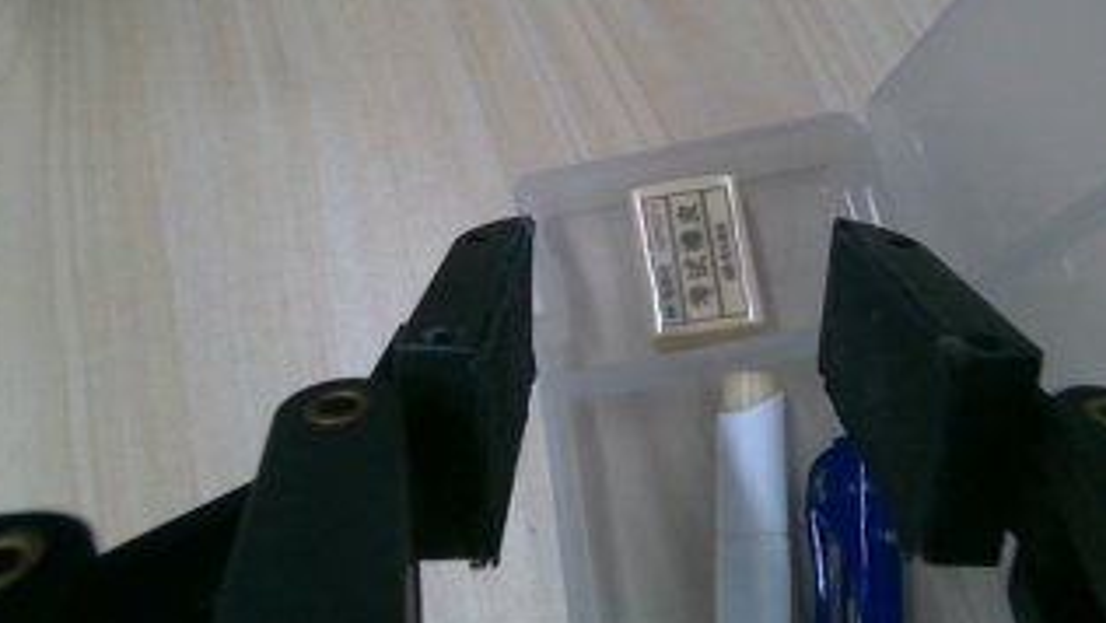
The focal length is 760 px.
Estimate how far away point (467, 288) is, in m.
0.082
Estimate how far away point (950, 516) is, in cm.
7.1
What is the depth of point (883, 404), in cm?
8.1
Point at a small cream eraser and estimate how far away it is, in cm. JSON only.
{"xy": [701, 257], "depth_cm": 15.1}
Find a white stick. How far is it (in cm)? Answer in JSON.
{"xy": [754, 498], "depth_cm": 13.5}
